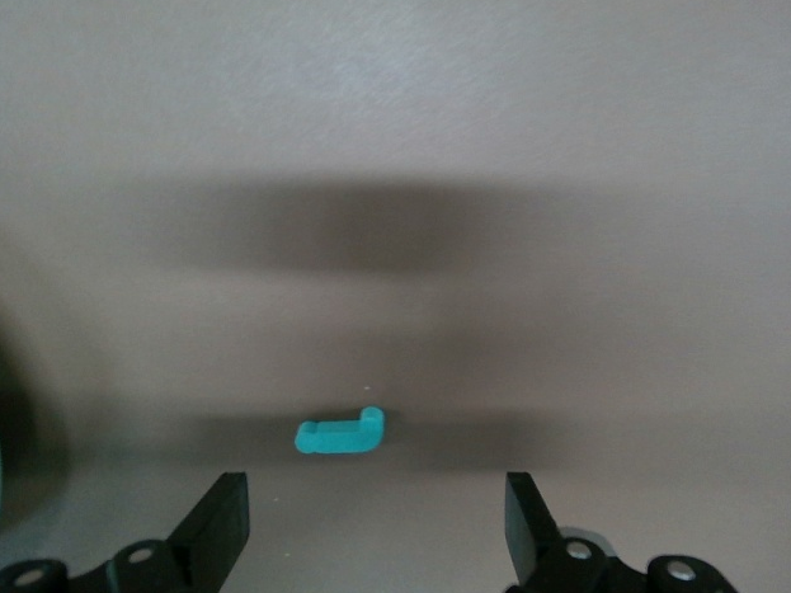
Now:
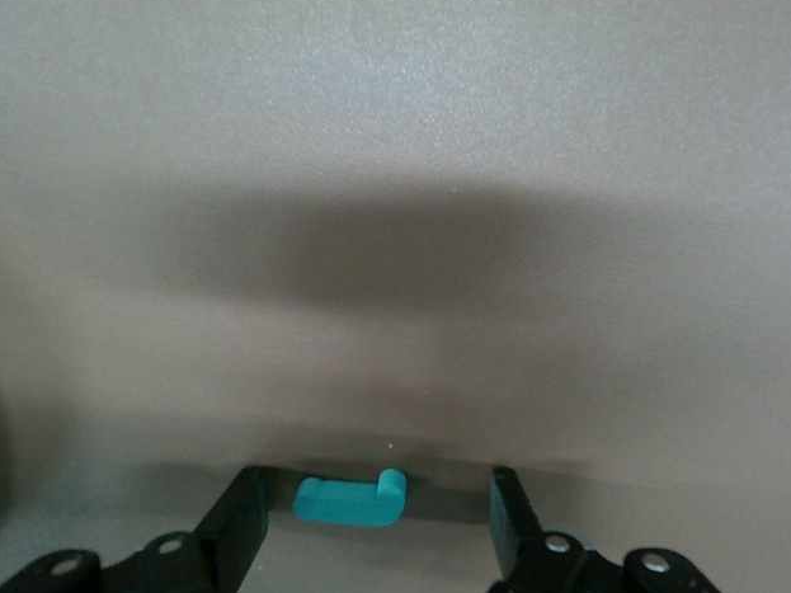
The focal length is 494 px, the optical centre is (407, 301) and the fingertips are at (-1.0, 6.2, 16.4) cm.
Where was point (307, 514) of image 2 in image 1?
[307, 448]
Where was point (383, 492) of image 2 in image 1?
[365, 425]
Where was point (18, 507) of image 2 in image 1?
[78, 465]
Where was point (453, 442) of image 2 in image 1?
[423, 384]
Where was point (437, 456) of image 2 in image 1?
[408, 394]
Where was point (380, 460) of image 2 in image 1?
[361, 398]
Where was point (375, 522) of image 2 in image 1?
[361, 448]
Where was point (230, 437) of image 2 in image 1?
[242, 386]
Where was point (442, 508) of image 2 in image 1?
[414, 433]
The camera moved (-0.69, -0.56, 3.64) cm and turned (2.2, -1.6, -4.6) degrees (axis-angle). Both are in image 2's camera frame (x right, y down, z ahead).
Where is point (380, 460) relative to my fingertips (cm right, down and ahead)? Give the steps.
Match in image 1: (361, 398)
Lens distortion: small
With the camera's turn undone = (361, 398) rotated by (-2.2, 1.6, 4.6) degrees = (366, 414)
Shift in y = 414 - 460 = -46 px
Pixels from centre = 414 - 301 = 113 px
Depth = (focal length · move down - pixels from centre · move ahead) / shift = (494 · (-0.56) - 113 · 3.64) / (-46) = (-276.64 - 411.32) / (-46) = -687.96 / (-46) = 15.0 cm
Right of the camera = (x - centre x) · depth / focal length = (380 - 407) · 15.0 / 494 = -0.8 cm
Down from the camera = (y - centre y) · depth / focal length = (460 - 301) · 15.0 / 494 = 4.8 cm
From the fingertips = (right, down, depth) - fingertips = (-0.8, 4.8, 15.0) - (-1.0, 6.2, 16.4) = (0.2, -1.4, -1.4) cm
Between the fingers? maybe
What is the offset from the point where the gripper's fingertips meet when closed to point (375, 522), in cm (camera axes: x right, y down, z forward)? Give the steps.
Match in image 1: (361, 448)
Lens distortion: small
With the camera's turn undone = (361, 448) rotated by (-2.2, 1.6, 4.6) degrees = (362, 465)
Shift in y = 465 - 522 = -57 px
Pixels from centre = 465 - 301 = 164 px
Depth = (focal length · move down - pixels from centre · move ahead) / shift = (494 · (-0.56) - 164 · 3.64) / (-57) = (-276.64 - 596.96) / (-57) = -873.6 / (-57) = 15.3 cm
Right of the camera = (x - centre x) · depth / focal length = (375 - 407) · 15.3 / 494 = -1.0 cm
Down from the camera = (y - centre y) · depth / focal length = (522 - 301) · 15.3 / 494 = 6.8 cm
From the fingertips = (right, down, depth) - fingertips = (-1.0, 6.8, 15.3) - (-1.0, 6.2, 16.4) = (0.0, 0.6, -1.1) cm
Between the fingers? yes
